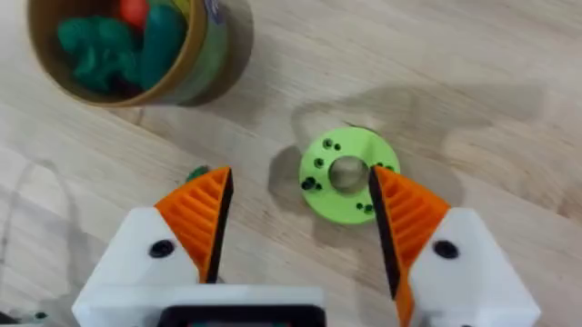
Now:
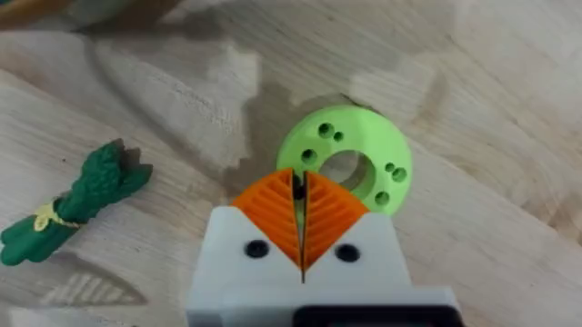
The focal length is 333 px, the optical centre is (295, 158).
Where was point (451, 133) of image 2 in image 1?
[435, 139]
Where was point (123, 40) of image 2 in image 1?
[207, 106]
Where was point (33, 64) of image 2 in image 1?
[163, 126]
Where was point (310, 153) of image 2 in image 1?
[321, 161]
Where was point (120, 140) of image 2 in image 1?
[207, 166]
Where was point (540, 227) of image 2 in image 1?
[551, 217]
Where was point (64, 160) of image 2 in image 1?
[175, 181]
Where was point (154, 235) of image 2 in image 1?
[227, 231]
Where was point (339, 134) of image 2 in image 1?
[338, 145]
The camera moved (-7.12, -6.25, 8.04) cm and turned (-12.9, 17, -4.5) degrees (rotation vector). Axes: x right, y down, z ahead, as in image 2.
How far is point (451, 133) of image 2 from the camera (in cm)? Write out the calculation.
Match in image 1: (435, 139)
Lens distortion: small
Corrected for the turn = (435, 139) rotated by (12.9, -17, 4.5) degrees = (335, 72)
Parallax in x = 335 - 451 = -116 px
Pixels from centre = 335 - 295 = 40 px
Depth = (focal length * move right - pixels from centre * move ahead) / parallax = (333 * (-7.12) - 40 * 8.04) / (-116) = (-2370.96 - 321.6) / (-116) = -2692.56 / (-116) = 23.2 cm
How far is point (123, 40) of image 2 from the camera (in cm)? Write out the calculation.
Match in image 1: (207, 106)
Lens distortion: small
Corrected for the turn = (207, 106) rotated by (12.9, -17, 4.5) degrees = (86, -2)
Parallax in y = -2 - 40 = -42 px
Pixels from centre = -2 - 158 = -160 px
Depth = (focal length * move down - pixels from centre * move ahead) / parallax = (333 * (-6.25) - (-160) * 8.04) / (-42) = (-2081.25 - (-1286.4)) / (-42) = -794.85 / (-42) = 18.9 cm
